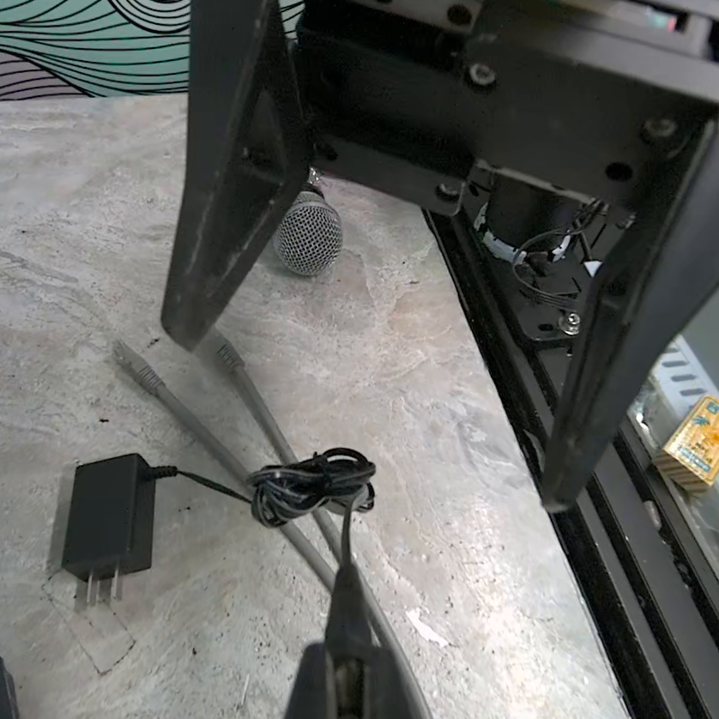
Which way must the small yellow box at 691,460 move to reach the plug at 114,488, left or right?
left

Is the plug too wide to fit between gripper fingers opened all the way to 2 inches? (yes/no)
No

